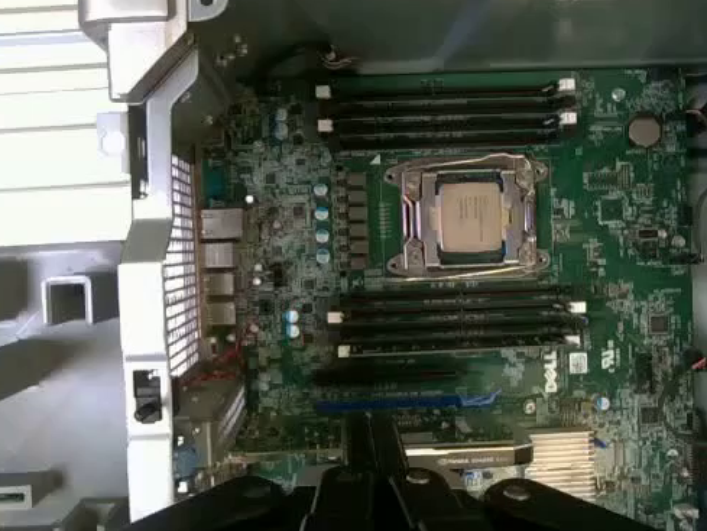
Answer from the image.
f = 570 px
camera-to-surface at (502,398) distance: 14 in
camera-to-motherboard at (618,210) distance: 14 in
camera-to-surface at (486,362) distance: 14 in
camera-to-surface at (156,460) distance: 8 in
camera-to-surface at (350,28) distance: 11 in
